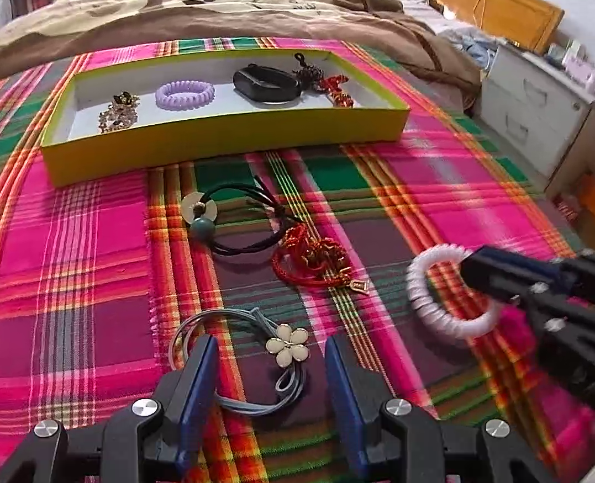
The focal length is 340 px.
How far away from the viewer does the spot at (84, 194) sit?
approx. 7.2 inches
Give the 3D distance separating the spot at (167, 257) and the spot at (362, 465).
approx. 5.3 inches
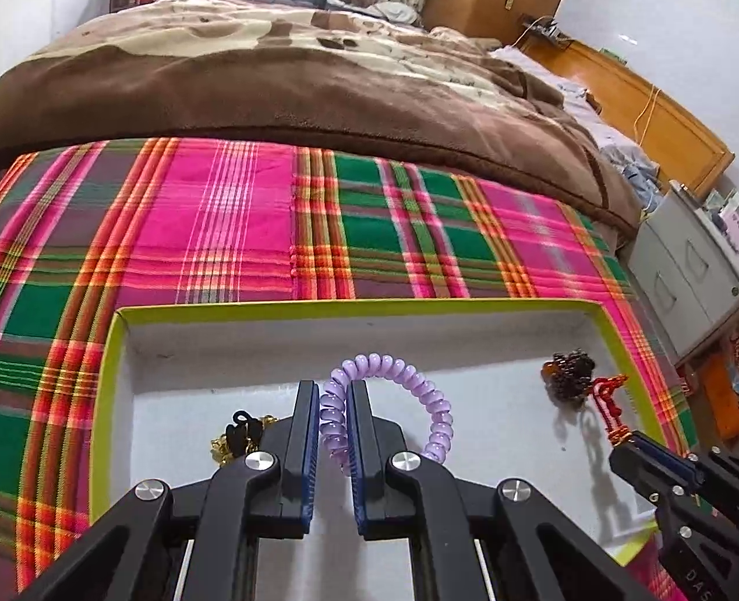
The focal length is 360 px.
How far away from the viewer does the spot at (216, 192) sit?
approx. 8.4 inches
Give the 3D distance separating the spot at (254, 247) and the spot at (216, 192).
approx. 2.3 inches
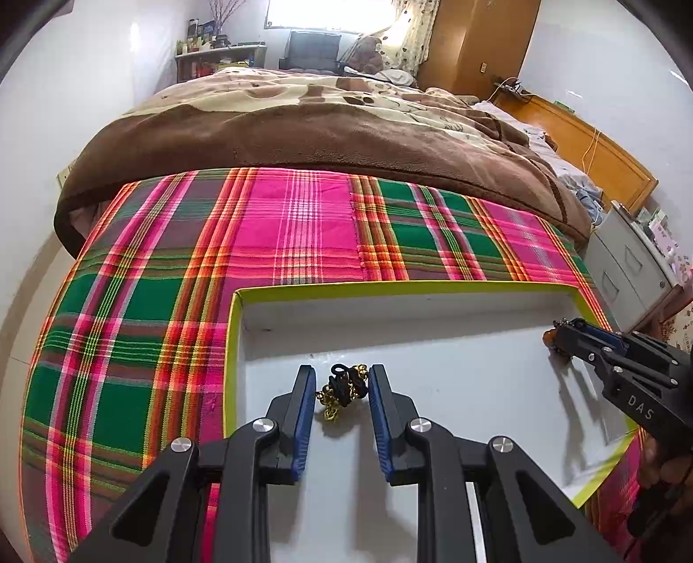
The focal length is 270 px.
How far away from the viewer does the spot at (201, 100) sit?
approx. 20.3 inches
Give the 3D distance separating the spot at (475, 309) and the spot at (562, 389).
approx. 4.0 inches
